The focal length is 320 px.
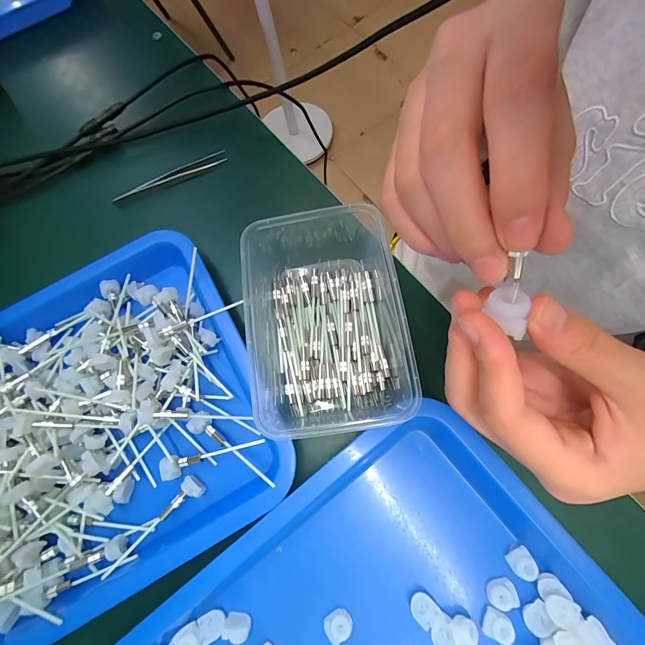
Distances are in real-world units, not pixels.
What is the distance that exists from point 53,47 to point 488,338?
27.02 inches

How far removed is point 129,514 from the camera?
25.9cm

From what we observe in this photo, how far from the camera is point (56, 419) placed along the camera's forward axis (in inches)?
9.96

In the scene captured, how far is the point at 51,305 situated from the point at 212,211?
0.589 feet

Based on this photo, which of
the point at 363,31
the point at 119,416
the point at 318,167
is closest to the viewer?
the point at 119,416

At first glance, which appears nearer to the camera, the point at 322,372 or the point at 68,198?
the point at 322,372

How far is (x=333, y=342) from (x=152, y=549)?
21.2cm

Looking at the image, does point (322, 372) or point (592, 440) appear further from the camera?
point (322, 372)

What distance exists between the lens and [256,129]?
0.365 m

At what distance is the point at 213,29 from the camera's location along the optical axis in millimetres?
1119

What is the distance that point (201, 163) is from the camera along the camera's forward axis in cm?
35.1

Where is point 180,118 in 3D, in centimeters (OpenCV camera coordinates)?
(-16.1, -23.2, 36.4)

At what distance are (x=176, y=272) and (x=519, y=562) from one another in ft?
1.215

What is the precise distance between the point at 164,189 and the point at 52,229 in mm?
183

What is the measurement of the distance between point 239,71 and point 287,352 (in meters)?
1.867

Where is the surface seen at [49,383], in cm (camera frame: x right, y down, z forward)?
(-24.1, 5.4, 28.4)

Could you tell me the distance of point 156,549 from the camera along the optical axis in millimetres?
245

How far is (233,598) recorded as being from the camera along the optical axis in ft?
0.781

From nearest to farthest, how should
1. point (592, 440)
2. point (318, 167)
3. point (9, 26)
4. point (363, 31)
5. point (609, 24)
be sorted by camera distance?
point (592, 440) < point (609, 24) < point (9, 26) < point (318, 167) < point (363, 31)

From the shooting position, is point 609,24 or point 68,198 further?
point 68,198

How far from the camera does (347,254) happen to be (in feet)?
1.097

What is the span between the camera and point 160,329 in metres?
0.266

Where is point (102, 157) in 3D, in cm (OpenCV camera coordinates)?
(-25.2, -18.8, 36.7)
